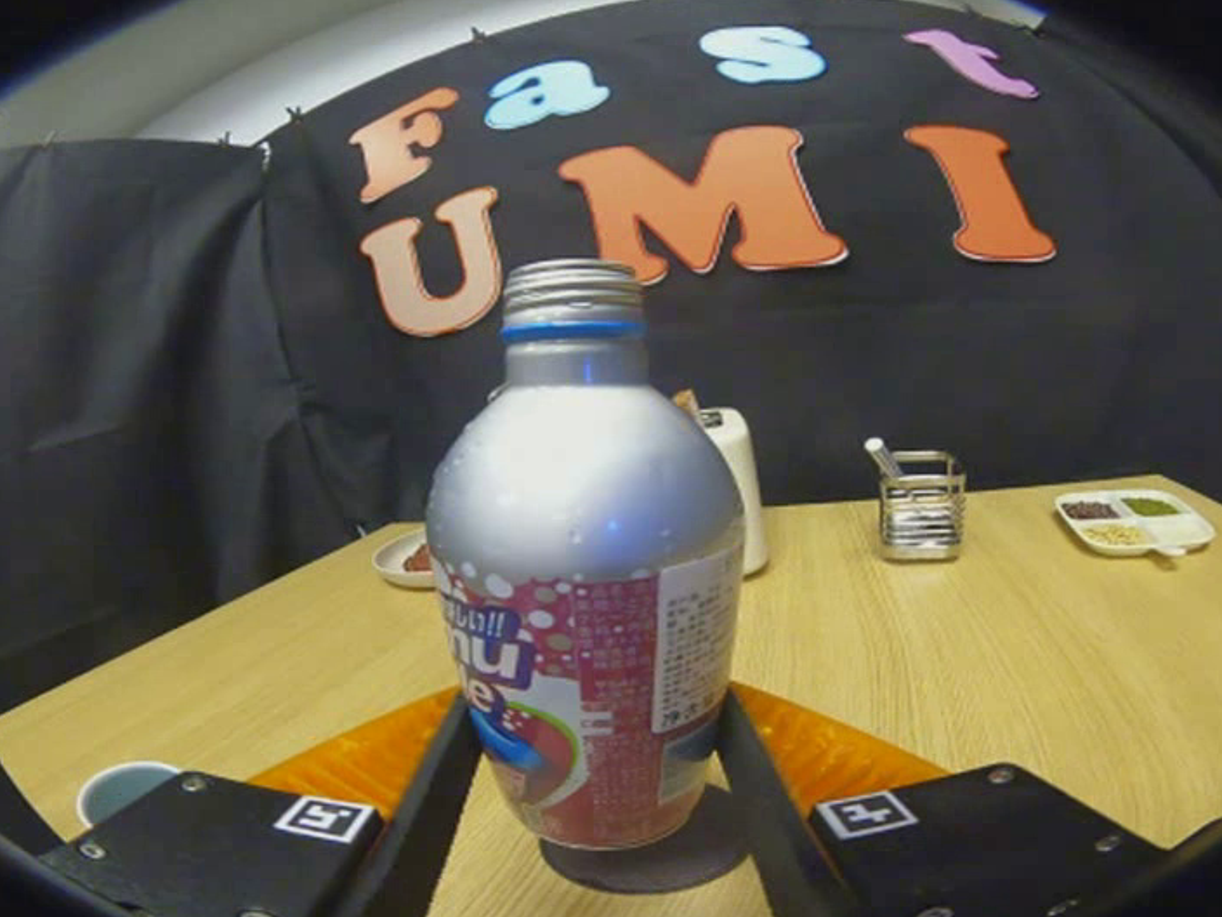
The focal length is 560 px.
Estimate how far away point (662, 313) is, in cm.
80.0
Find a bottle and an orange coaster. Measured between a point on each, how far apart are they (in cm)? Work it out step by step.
Bottle: pixel (584, 580), depth ≈ 9.7 cm
Orange coaster: pixel (656, 869), depth ≈ 19.0 cm
Offset across the image ≈ 18.0 cm
Depth offset = 19.0 - 9.7 = 9.3 cm
Total distance = √(offset across the image² + depth offset²) = √(18.0² + 9.3²) = 20.3 cm
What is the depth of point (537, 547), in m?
0.10
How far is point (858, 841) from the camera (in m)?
0.06
